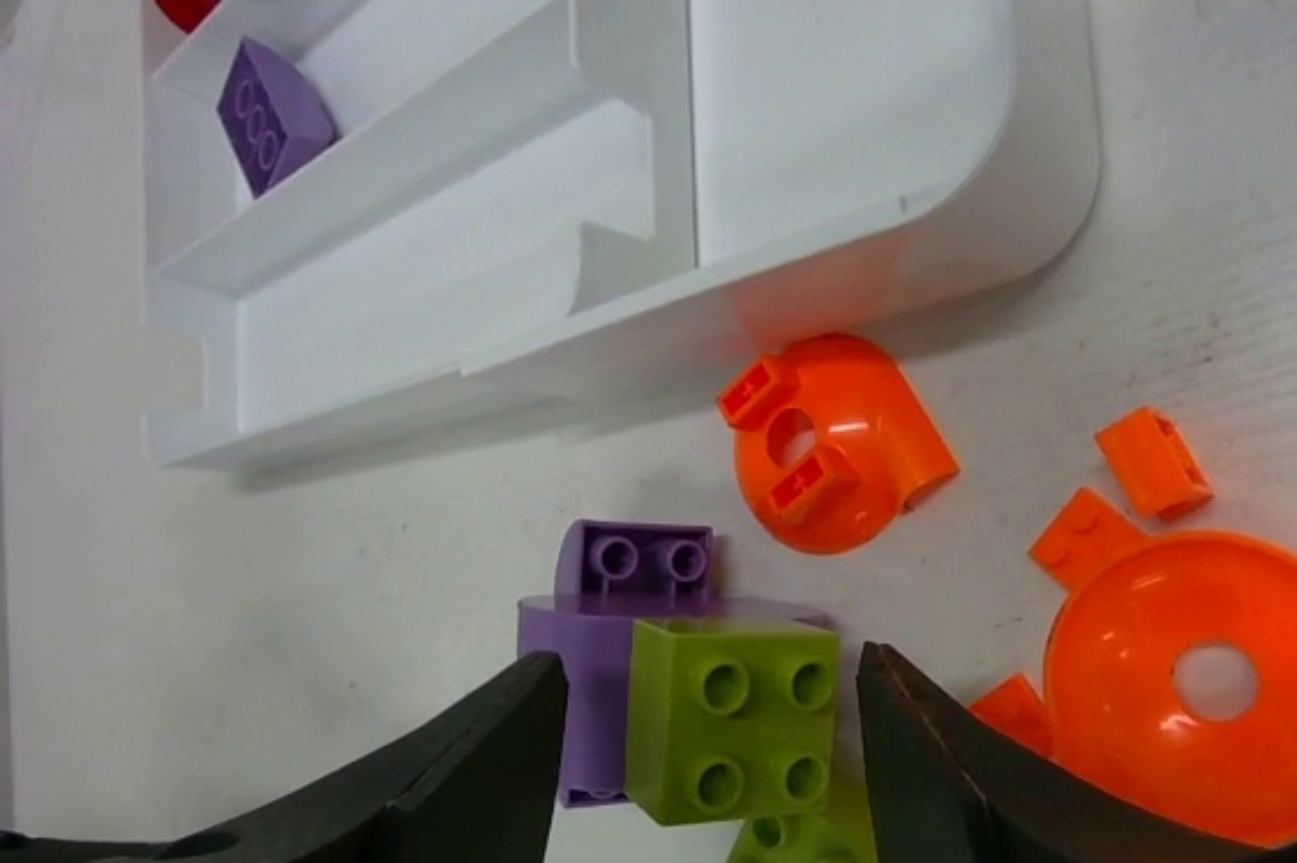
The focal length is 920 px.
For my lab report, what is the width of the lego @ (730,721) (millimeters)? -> 34 mm
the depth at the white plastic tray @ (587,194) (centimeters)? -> 24.3 cm
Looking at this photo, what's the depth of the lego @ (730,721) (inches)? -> 5.3 in
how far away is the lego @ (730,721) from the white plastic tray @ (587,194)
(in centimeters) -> 16.6 cm
